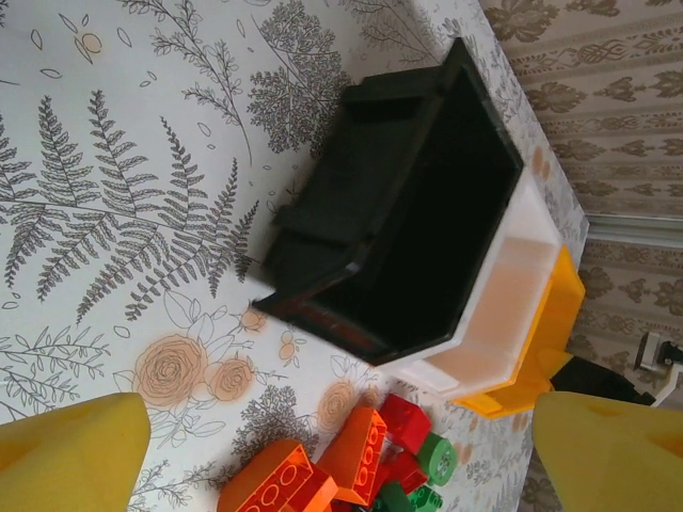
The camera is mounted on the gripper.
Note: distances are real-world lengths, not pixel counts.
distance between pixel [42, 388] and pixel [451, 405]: 414 mm
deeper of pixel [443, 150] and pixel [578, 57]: pixel [578, 57]
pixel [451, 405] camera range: 483 mm
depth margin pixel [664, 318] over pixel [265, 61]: 504 mm
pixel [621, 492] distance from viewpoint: 74 mm
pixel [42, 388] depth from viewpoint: 180 mm
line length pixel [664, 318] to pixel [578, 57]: 549 mm
